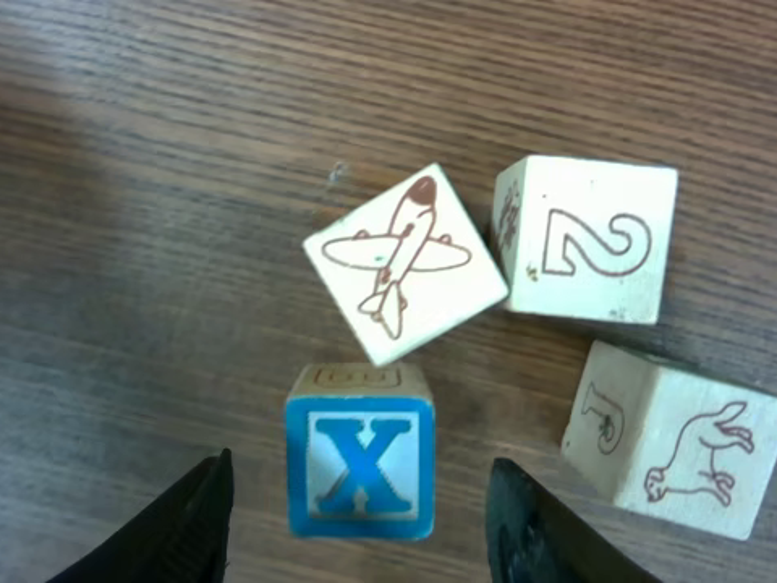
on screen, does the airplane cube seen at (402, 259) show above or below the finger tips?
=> above
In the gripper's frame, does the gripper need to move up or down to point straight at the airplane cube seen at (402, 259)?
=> up
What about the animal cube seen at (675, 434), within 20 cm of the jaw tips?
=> yep
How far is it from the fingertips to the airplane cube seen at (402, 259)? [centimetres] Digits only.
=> 4.2
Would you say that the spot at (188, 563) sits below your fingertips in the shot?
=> yep
